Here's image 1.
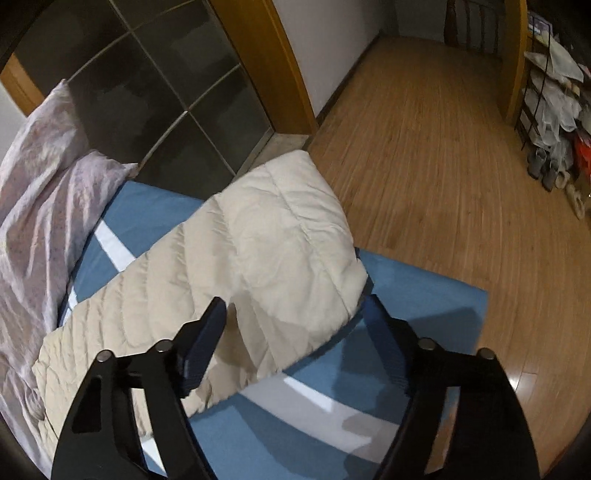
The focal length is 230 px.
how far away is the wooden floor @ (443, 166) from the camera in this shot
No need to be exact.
98 cm
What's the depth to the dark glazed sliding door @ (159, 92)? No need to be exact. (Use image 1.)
69 cm
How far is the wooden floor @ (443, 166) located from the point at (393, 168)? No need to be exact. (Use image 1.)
29 cm
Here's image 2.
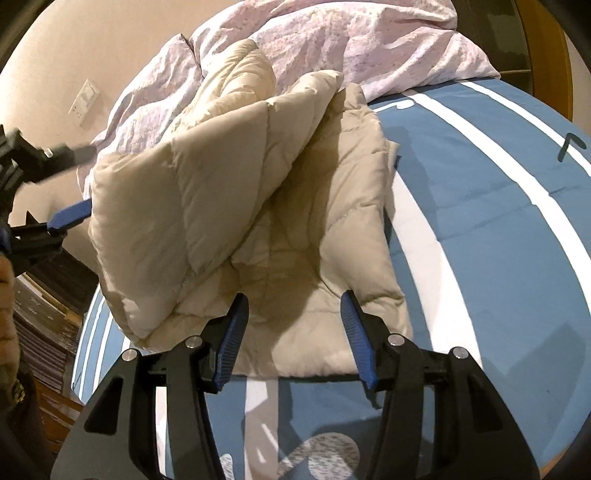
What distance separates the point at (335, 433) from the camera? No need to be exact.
10 cm
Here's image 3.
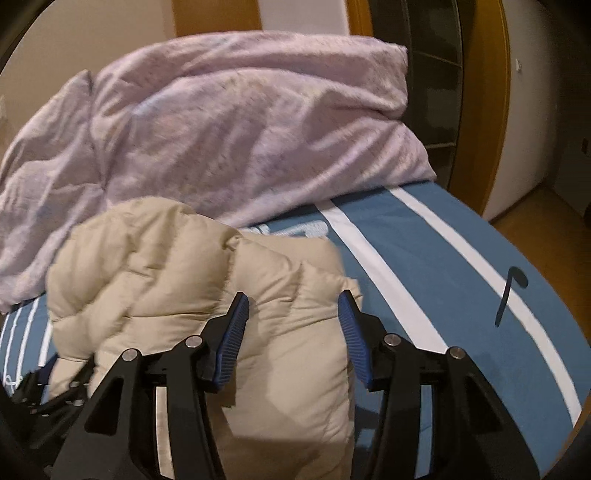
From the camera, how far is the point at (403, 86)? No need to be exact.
33 cm
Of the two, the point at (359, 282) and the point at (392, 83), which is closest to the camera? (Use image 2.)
the point at (359, 282)
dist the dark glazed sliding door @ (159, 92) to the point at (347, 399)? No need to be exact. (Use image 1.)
111 cm
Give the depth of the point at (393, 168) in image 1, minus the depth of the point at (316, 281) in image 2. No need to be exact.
92 cm
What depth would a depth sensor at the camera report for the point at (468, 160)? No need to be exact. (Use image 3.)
100 cm
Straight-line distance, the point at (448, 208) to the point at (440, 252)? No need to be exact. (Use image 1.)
24 cm
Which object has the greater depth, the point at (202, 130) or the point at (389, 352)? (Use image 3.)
the point at (202, 130)
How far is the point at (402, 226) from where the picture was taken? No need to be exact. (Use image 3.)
28 cm
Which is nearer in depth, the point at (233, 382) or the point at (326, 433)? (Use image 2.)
the point at (326, 433)
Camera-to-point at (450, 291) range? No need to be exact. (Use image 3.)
20 cm
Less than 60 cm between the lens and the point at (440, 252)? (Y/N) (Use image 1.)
N
